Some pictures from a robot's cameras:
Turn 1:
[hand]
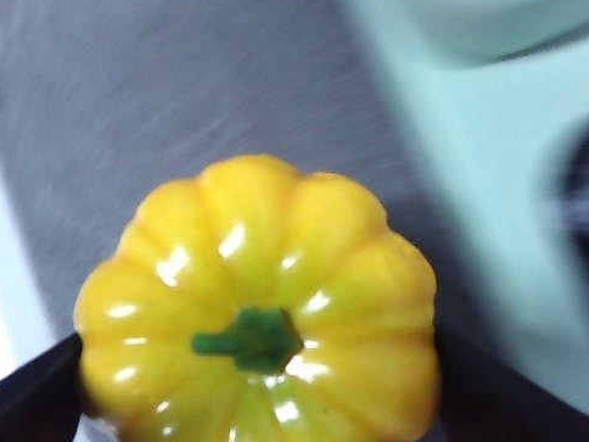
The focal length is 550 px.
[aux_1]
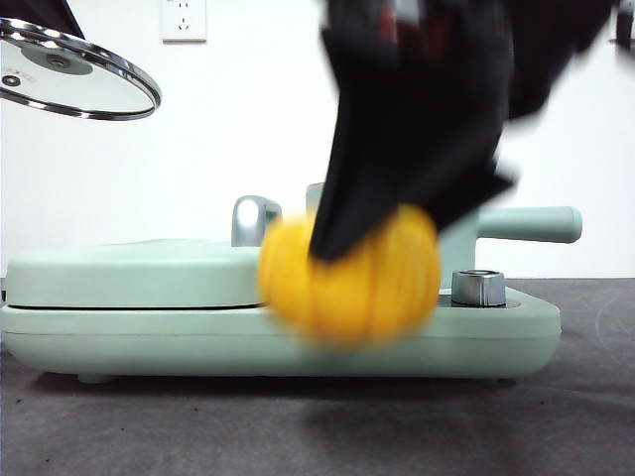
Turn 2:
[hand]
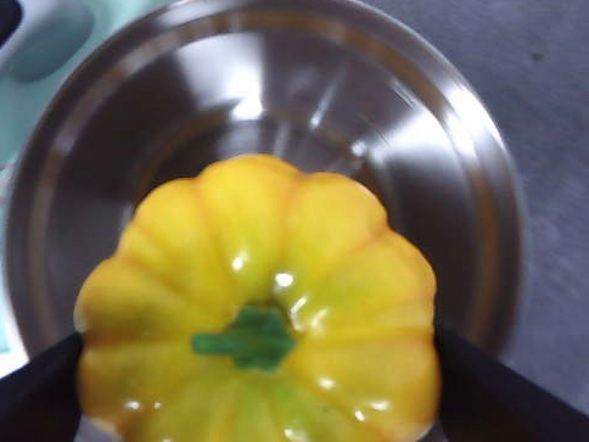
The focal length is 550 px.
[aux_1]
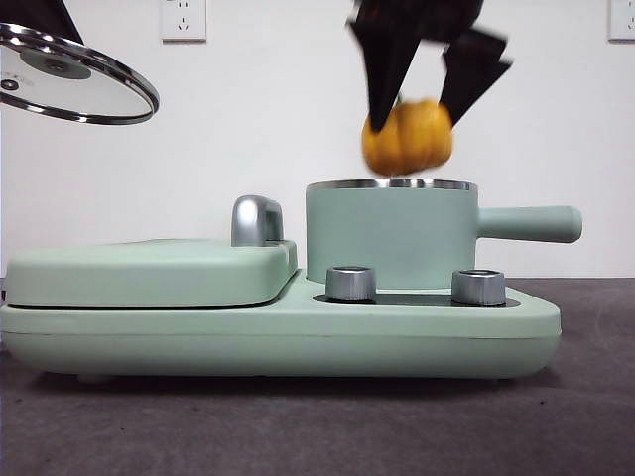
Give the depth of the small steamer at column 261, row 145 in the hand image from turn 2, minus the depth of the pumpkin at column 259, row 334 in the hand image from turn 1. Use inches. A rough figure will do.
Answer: 4 inches
